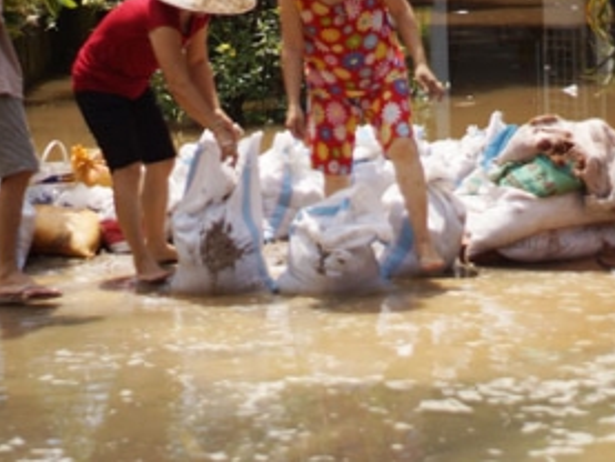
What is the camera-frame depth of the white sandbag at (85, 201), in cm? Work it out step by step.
Edge pixels: (55, 200), (115, 211)
Physical size parallel to the image plane ≈ 30.8 cm
Size in the image = sqrt((115 - 55)^2 + (211 - 200)^2) = 61 px
Focal length ≈ 2020 px
Distance from the camera = focal length * physical size / size in the image = 2020 * 30.8 / 61 = 1019.9 cm
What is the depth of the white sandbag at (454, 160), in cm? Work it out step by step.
Edge pixels: (422, 155), (481, 154)
Physical size parallel to the image plane ≈ 29.4 cm
Size in the image = sqrt((481 - 422)^2 + (155 - 154)^2) = 59 px
Distance from the camera = focal length * physical size / size in the image = 2020 * 29.4 / 59 = 1006.6 cm
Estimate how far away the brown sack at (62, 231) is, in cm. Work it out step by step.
Edge pixels: (33, 231), (100, 231)
Physical size parallel to the image plane ≈ 32.5 cm
Size in the image = 100 - 33 = 67 px
Distance from the camera = focal length * physical size / size in the image = 2020 * 32.5 / 67 = 979.9 cm
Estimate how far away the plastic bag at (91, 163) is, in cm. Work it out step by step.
Edge pixels: (91, 147), (91, 185)
Physical size parallel to the image plane ≈ 19.7 cm
Size in the image = 185 - 147 = 38 px
Distance from the camera = focal length * physical size / size in the image = 2020 * 19.7 / 38 = 1047.2 cm
